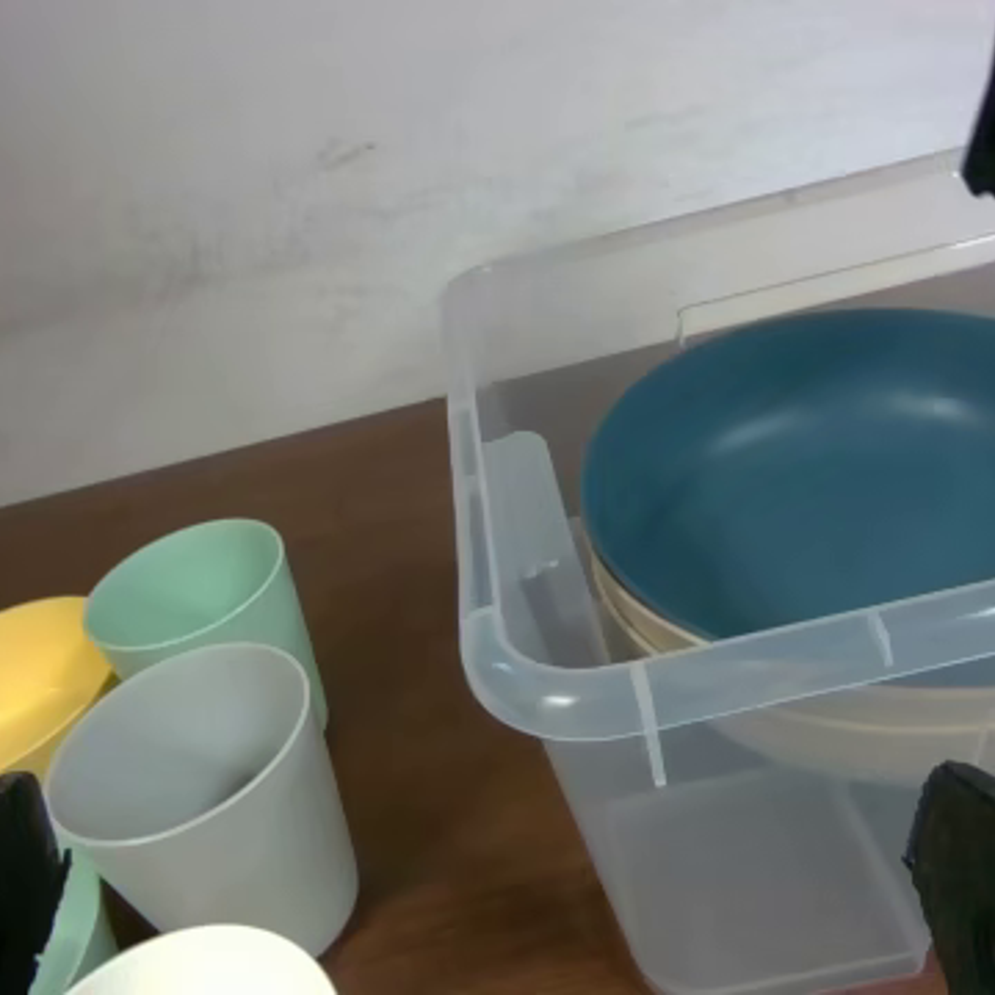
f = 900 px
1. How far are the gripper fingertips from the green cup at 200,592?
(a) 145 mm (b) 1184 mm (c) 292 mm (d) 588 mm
(c) 292 mm
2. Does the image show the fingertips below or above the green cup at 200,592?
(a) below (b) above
(a) below
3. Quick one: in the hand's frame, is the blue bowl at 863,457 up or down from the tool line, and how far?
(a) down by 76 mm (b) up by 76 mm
(a) down by 76 mm
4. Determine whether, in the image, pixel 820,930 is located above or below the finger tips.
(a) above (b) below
(b) below
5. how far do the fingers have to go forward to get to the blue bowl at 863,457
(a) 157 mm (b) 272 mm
(b) 272 mm
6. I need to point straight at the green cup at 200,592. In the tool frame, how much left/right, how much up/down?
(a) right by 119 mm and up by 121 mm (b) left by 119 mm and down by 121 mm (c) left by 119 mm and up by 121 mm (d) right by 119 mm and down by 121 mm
(b) left by 119 mm and down by 121 mm
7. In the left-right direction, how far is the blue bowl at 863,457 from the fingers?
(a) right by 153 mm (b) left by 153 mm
(a) right by 153 mm
